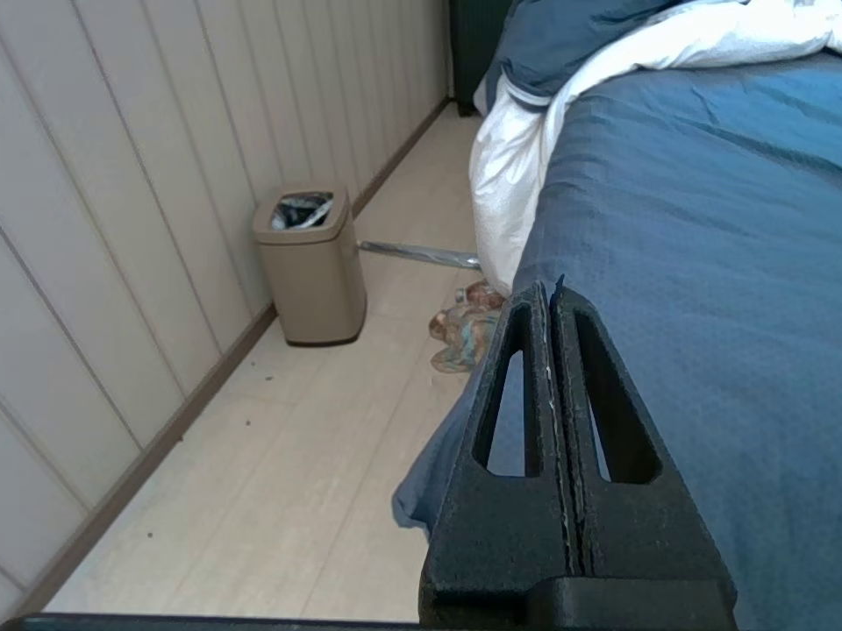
Who's closer to the camera, the bin or the blue-grey sheet at column 798, row 217?
the blue-grey sheet
What's the minimum gripper opening that fits around the bin? Roughly is fine.
16 cm
Measure longest side of the bin. Roughly is fine.
30 cm
